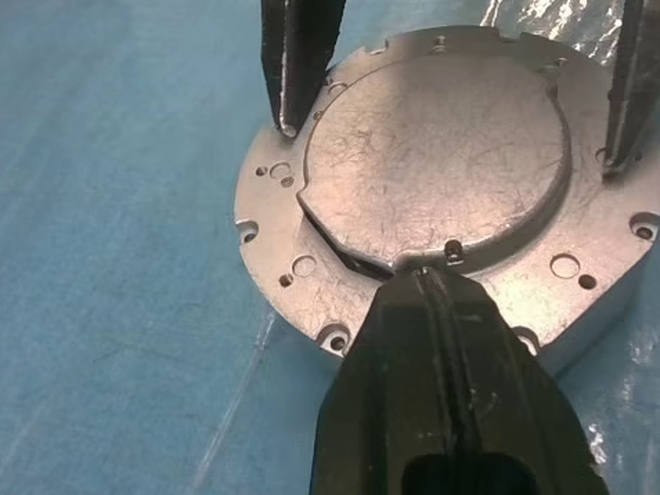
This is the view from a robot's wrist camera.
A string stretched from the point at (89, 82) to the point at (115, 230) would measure one hundred five millimetres.
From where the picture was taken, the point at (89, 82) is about two hundred fifty-eight millimetres away.
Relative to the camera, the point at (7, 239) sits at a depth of two hundred nine millimetres.
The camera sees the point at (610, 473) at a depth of one hundred eleven millimetres.
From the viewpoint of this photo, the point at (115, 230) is one hundred ninety-two millimetres away.
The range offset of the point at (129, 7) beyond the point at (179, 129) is seventy-four millimetres.
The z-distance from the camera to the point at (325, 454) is sixty-one millimetres.
